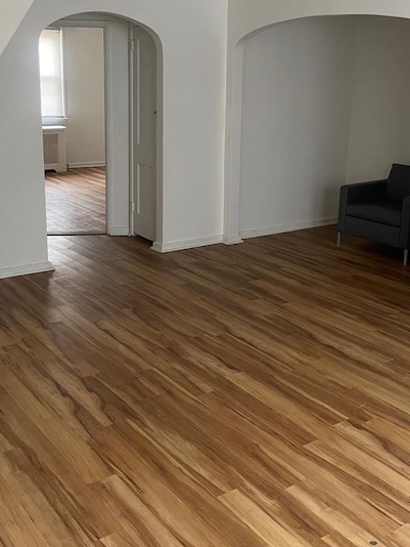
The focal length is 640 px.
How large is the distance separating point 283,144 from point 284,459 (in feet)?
14.0

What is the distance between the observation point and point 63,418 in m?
3.20

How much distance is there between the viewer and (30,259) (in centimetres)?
535

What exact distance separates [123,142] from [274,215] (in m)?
1.76

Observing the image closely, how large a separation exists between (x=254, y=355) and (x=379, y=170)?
3.73m

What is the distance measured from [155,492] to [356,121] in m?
5.36

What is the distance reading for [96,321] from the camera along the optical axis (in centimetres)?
438

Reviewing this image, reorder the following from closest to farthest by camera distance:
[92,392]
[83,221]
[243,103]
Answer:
[92,392] < [243,103] < [83,221]

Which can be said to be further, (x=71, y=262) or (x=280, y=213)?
(x=280, y=213)

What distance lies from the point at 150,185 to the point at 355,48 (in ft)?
9.00

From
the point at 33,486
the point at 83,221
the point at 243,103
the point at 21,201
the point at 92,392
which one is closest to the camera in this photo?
the point at 33,486

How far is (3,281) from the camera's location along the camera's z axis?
5150mm

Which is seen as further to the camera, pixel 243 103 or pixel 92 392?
pixel 243 103

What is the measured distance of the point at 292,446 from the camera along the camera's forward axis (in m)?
3.00

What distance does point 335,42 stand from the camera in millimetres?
6547

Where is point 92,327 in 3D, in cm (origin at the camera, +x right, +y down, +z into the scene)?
(-75, 35, 428)

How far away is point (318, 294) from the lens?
497 cm

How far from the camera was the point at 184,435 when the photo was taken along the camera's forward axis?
3064 millimetres

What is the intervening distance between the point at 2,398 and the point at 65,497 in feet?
3.06

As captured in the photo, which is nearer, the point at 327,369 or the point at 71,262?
the point at 327,369

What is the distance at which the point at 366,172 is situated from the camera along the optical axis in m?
7.01

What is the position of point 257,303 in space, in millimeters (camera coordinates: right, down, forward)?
(389, 221, 4758)

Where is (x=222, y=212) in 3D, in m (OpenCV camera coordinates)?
(0.17, -0.61, 6.34)
